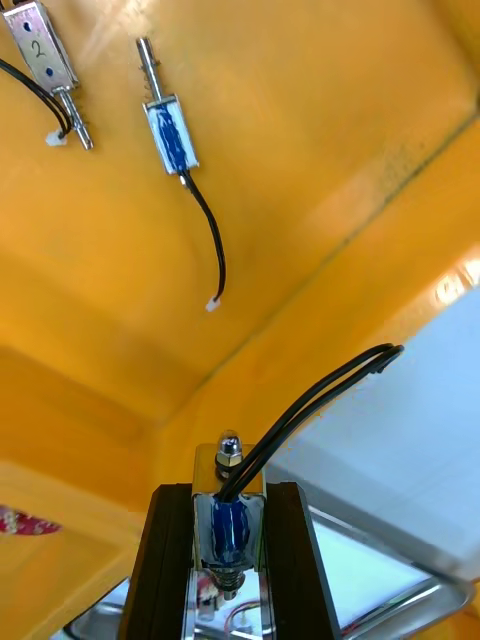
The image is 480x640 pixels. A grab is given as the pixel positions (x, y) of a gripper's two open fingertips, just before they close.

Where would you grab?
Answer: [[135, 187], [232, 165]]

